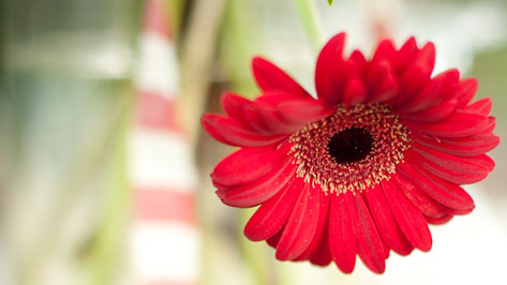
> At what distance from the camera does the red gerbera daisy appear? No need to be exact. Tell me briefly.
The red gerbera daisy sits about 390 mm away.
> Is the spot at (181,238) further away from the camera than the yellow pollen ring?
yes
> Camera distance of the spot at (100,183)? No need to be exact. Tell me briefly.
That's 589 mm.
> Depth of the spot at (89,188) from the viewer? No need to be exact. Tell me briefly.
About 590 mm from the camera.
> Say the depth of the spot at (39,274). No need to be exact. Tell me briefly.
Around 592 mm.
